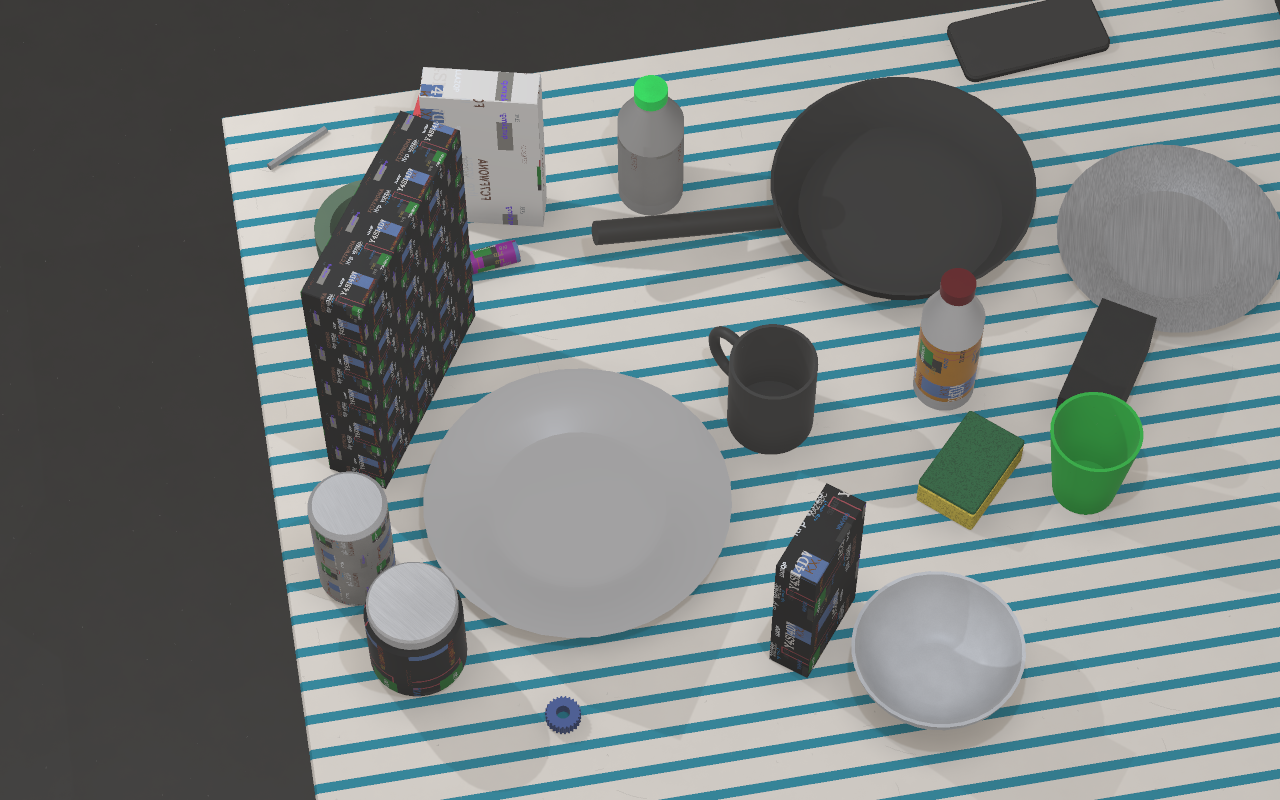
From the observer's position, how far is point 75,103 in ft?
13.69

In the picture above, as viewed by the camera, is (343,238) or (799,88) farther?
(799,88)

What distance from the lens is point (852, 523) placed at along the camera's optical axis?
2604mm

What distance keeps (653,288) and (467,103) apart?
0.25 metres

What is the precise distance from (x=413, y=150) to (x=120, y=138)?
1.57 metres

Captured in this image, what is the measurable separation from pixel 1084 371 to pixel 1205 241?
217 millimetres

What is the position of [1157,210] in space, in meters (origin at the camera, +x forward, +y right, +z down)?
(2.959, 0.472, -0.173)

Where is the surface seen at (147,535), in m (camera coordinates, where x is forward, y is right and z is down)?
(3.847, -0.584, 0.161)

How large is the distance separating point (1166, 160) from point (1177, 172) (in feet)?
0.05

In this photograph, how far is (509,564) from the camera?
2770mm

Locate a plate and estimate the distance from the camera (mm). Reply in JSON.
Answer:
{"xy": [1170, 236], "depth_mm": 2944}

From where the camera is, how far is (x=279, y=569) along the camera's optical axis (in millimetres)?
3823

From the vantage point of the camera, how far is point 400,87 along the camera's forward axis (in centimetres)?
418.6

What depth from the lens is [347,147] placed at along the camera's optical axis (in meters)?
3.00

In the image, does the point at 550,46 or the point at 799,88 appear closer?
the point at 799,88

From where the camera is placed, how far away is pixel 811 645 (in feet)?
8.76

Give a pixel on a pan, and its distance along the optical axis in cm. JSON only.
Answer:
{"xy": [882, 189], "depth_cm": 297.2}

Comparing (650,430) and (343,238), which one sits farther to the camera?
(650,430)

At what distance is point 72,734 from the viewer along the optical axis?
371.3cm
